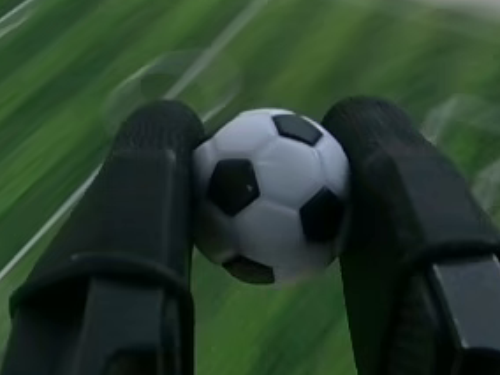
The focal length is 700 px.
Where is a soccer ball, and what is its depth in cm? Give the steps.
Position in the image: (268, 194)
Opposite edges: (272, 110), (272, 282)
Size in pixels = 282 - 110 = 172 px
True size: about 2.1 cm
Depth = focal length * true size / size in pixels = 700 * 2.1 / 172 = 8.5 cm
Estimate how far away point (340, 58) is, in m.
0.23
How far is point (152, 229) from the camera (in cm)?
6.7
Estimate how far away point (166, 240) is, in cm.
6.6
